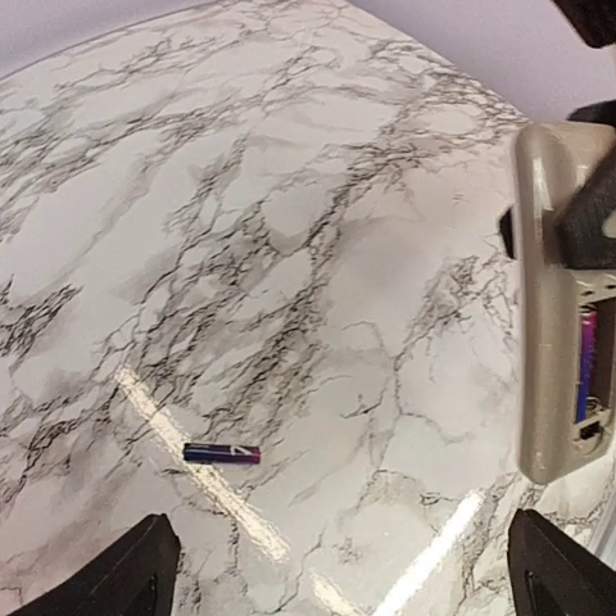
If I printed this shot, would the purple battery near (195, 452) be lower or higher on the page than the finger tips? The purple battery near (195, 452) is higher in the shot.
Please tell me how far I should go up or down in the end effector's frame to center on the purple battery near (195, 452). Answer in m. The gripper should go 0.070 m down.
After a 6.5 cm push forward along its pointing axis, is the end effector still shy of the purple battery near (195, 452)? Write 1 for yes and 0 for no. 1
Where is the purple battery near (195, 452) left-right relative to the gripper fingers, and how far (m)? Something like 0.078 m to the left.
